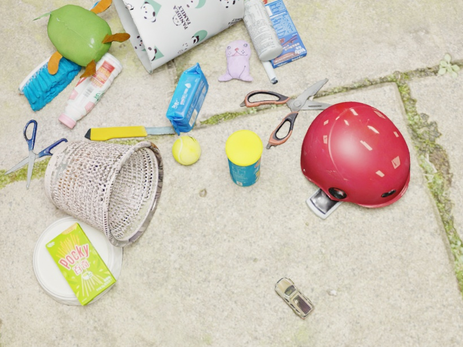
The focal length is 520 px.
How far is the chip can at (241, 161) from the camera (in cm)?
108.3
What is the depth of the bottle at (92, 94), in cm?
124.5
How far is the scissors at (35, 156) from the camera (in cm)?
124.7
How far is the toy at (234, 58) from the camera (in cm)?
123.7
